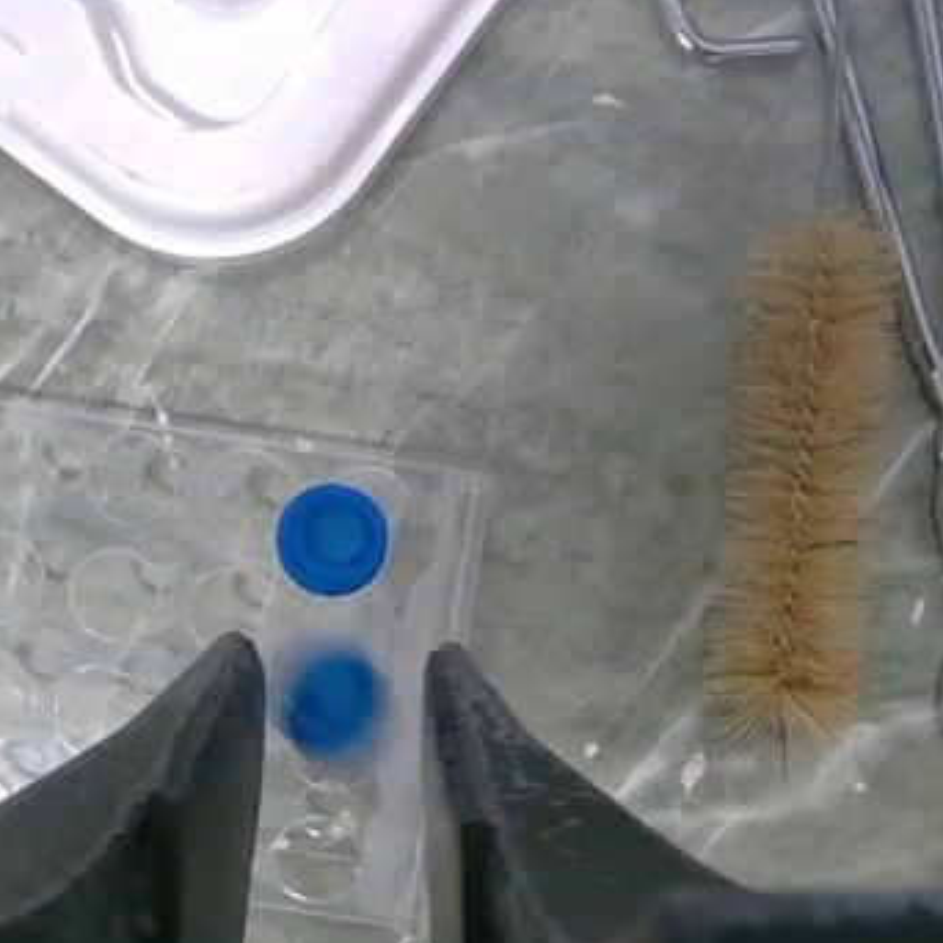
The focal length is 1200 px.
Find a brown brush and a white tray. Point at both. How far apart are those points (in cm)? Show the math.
Brown brush: at (787, 607), depth ≈ 20.4 cm
White tray: at (194, 20), depth ≈ 20.4 cm
Difference in the image plane ≈ 14.3 cm
Depth difference = 20.4 - 20.4 = 0.0 cm
Distance = sqrt(difference in the image plane^2 + depth difference^2) = sqrt(14.3^2 + 0.0^2) = 14.3 cm
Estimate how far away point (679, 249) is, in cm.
21.9
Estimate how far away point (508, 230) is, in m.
0.219
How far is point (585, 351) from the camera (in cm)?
22.1
